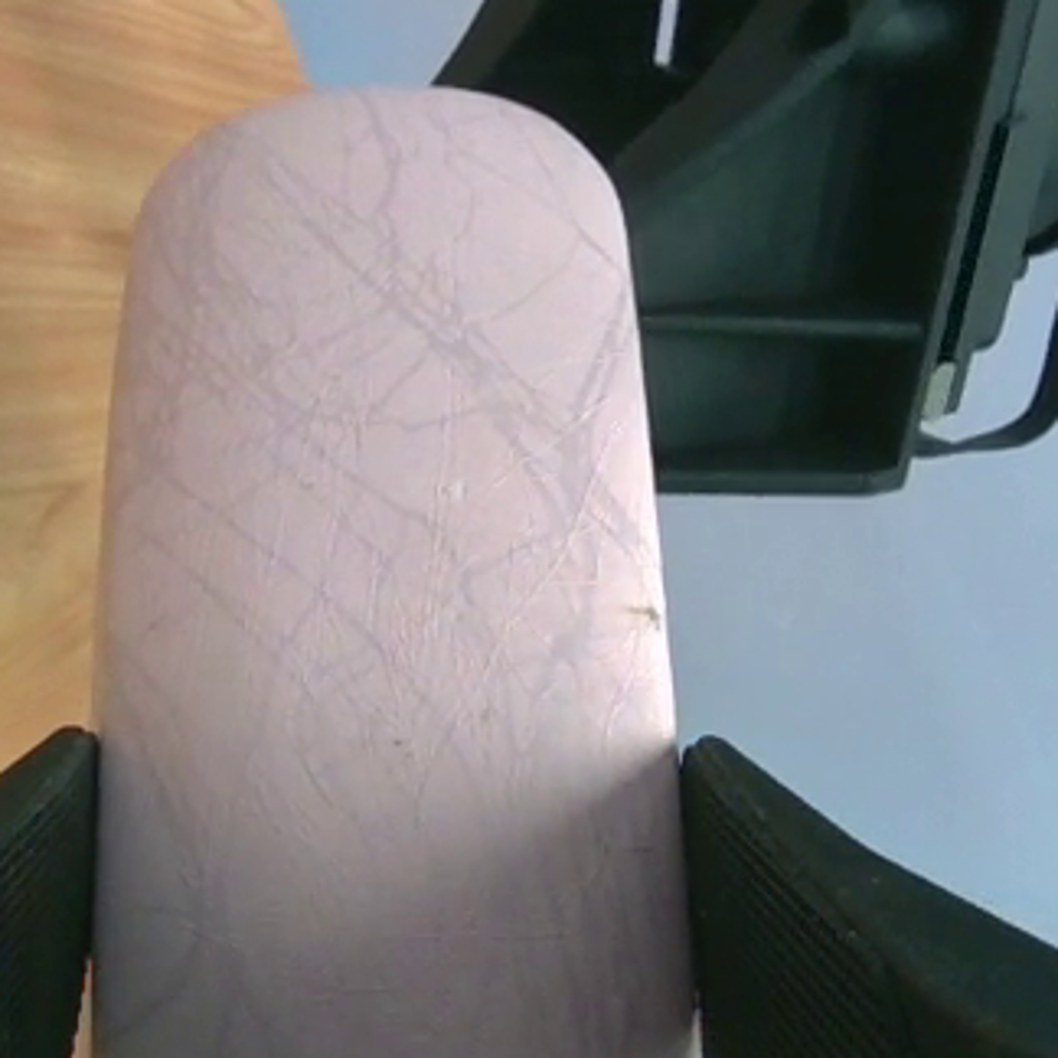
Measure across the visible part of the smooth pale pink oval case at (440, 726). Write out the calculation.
True span ≈ 5.9 cm
Edges: (99, 726), (674, 726)
Span in pixels = 674 - 99 = 575 px
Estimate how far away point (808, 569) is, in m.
0.675
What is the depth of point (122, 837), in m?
0.143
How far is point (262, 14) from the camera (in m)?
0.620
